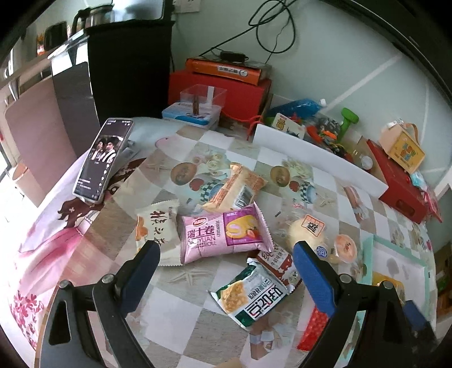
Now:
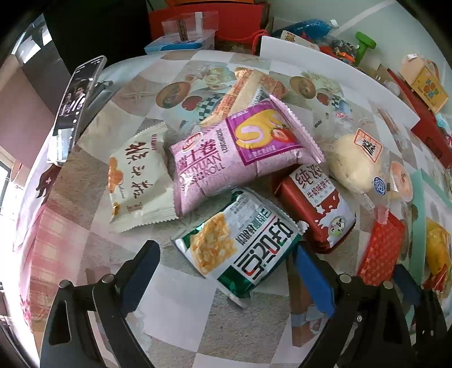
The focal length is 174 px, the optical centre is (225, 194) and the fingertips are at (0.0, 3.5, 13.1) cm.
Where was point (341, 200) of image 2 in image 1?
[293, 261]
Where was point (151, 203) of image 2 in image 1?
[165, 253]
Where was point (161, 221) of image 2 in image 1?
[171, 265]
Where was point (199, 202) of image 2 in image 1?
[196, 258]
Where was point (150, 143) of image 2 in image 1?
[168, 213]
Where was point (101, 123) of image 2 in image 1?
[129, 184]
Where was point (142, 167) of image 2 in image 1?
[161, 229]
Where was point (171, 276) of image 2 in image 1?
[172, 300]
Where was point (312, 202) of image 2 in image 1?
[274, 267]
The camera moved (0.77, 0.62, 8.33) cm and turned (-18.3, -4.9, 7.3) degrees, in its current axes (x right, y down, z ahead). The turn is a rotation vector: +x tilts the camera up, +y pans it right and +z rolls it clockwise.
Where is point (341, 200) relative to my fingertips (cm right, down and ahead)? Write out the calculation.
Same point in image 1: (293, 261)
Lens distortion: too large to triangulate
Depth ≈ 11.3 cm
Right of the camera ≈ 9.0 cm
Down from the camera ≈ 0.5 cm
Offset = (right, down, depth) - fingertips = (9.0, 0.5, 11.3) - (0.0, 3.5, 13.1) = (9.0, -3.0, -1.8) cm
Between the fingers? no
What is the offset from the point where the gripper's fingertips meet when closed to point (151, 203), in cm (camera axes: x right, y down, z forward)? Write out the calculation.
Same point in image 1: (165, 253)
Lens distortion: small
With the camera's turn undone = (165, 253) rotated by (18.3, 4.9, -7.3) degrees = (188, 200)
Shift in x = 188 - 151 = 37 px
Pixels from centre = 188 - 225 = -37 px
Depth = (focal length × move right - pixels from centre × move ahead) / shift = (174 × 0.77 - (-37) × 8.33) / 37 = (133.98 - (-308.21)) / 37 = 442.19 / 37 = 12.0 cm
Right of the camera ≈ -5.4 cm
Down from the camera ≈ 0.6 cm
Offset = (right, down, depth) - fingertips = (-5.4, 0.6, 12.0) - (0.0, 3.5, 13.1) = (-5.4, -2.9, -1.1) cm
Between the fingers? no
